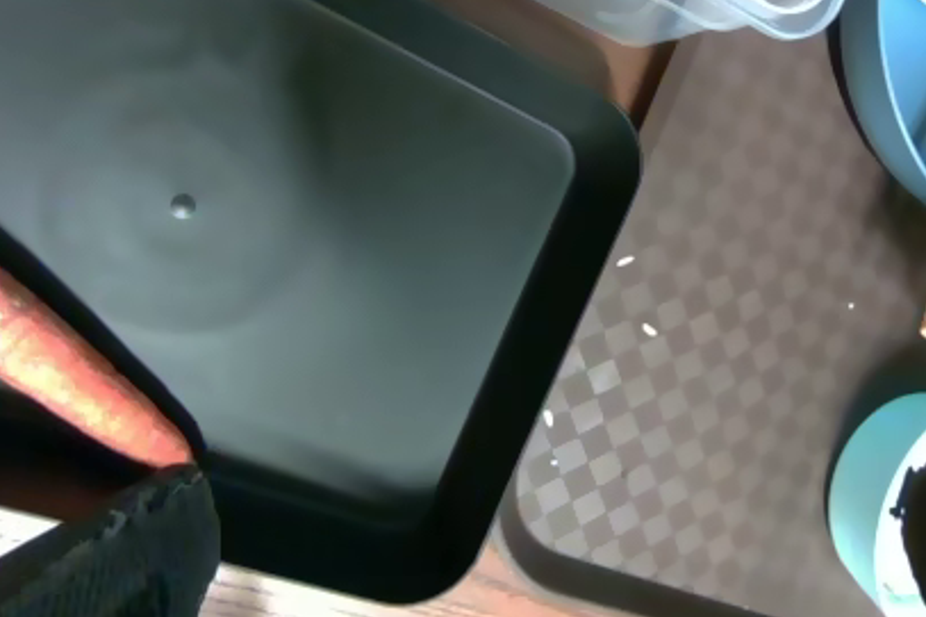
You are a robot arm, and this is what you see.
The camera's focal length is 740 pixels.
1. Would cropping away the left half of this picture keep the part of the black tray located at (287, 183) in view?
no
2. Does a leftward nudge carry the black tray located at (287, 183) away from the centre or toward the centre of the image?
away from the centre
